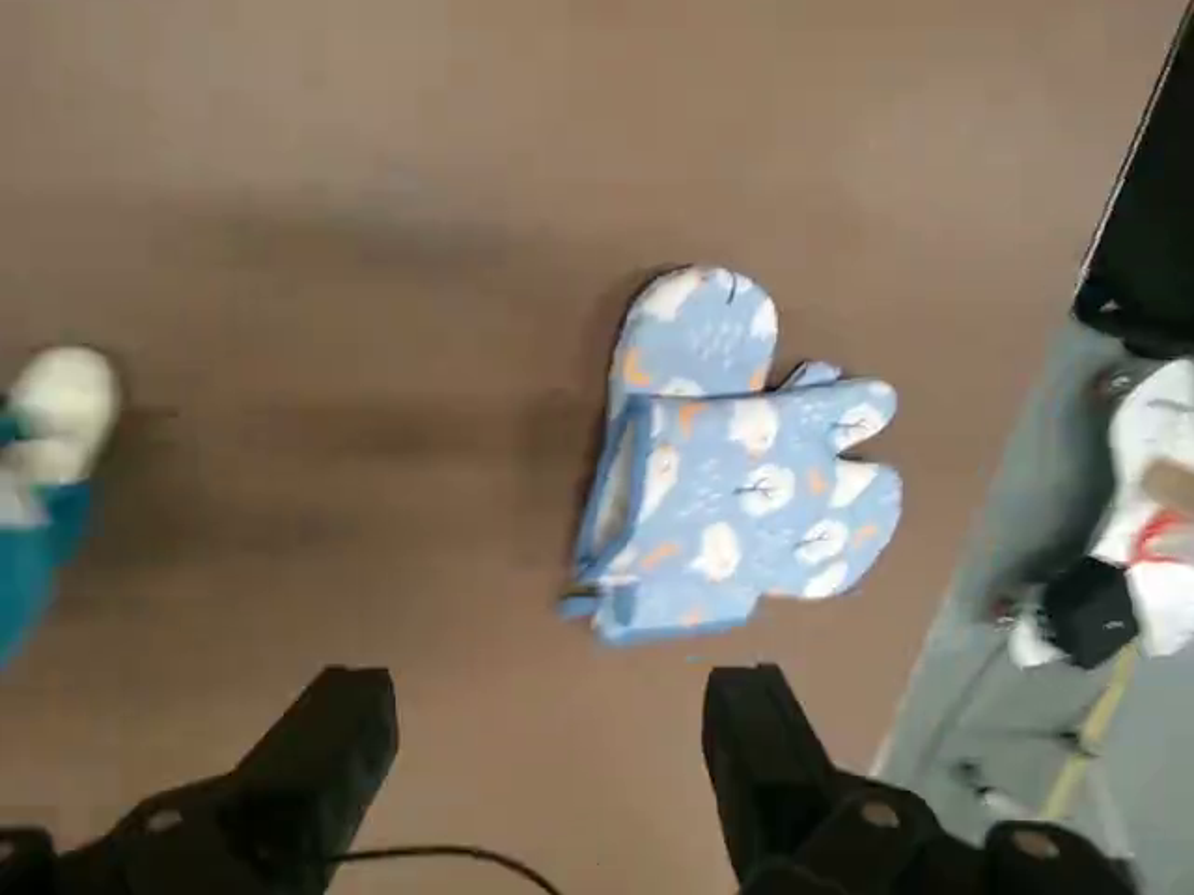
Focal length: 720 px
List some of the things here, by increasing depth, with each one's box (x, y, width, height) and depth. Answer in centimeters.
teal and white object: [0, 347, 119, 319]; 32.7 cm
blue oven mitt: [560, 267, 339, 376]; 42.7 cm
teal and white object: [562, 268, 339, 377]; 47.2 cm
black monitor: [1075, 4, 119, 354]; 103.7 cm

